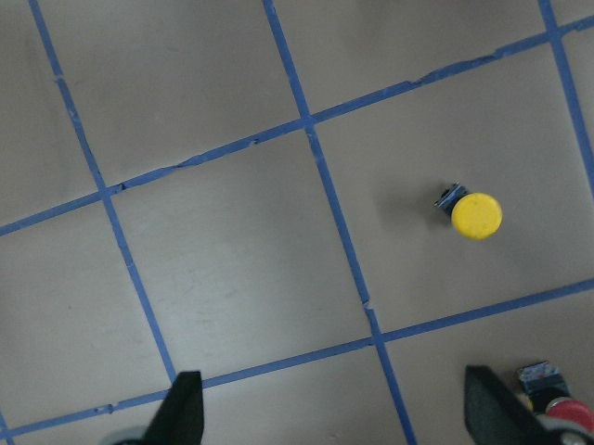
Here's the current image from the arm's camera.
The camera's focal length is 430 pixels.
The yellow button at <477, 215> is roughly 4 centimeters across.
